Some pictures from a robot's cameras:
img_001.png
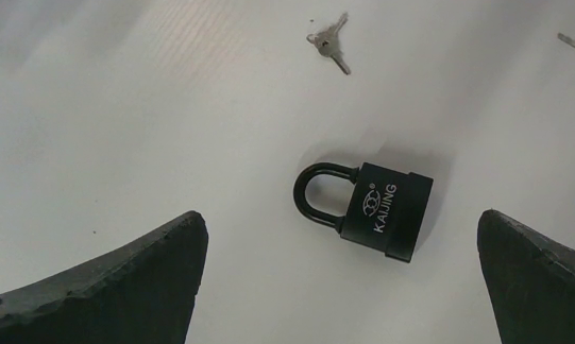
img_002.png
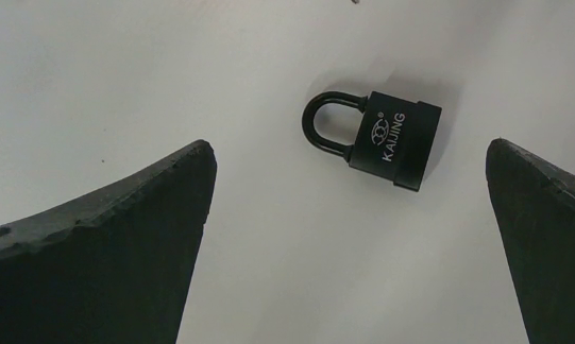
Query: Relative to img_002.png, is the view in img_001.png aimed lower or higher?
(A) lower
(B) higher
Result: (B) higher
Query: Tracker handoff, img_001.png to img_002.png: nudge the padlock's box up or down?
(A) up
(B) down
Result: (A) up
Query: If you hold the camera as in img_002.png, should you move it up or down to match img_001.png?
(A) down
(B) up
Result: (B) up
